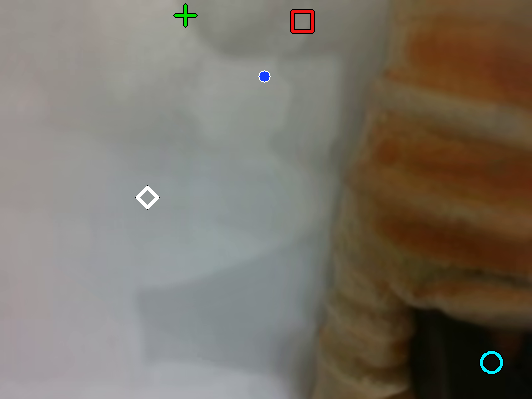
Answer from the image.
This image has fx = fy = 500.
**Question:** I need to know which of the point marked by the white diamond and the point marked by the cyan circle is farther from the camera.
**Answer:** The point marked by the white diamond

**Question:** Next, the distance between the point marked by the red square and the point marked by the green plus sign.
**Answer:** 2.6 cm

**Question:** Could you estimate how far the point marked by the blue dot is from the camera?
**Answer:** 11.5 cm

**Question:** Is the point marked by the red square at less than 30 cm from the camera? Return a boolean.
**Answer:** True

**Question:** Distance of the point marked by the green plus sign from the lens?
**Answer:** 10.9 cm

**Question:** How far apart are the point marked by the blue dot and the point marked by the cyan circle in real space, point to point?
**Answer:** 7.5 cm

